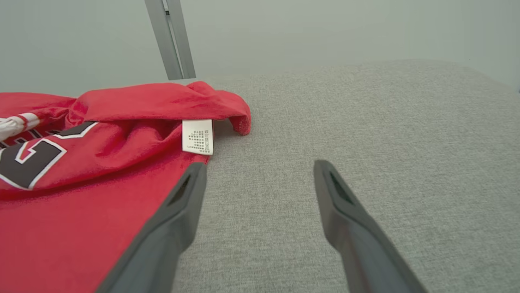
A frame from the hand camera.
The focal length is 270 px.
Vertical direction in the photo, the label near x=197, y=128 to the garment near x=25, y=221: down.
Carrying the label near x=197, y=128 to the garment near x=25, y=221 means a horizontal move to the left in the frame.
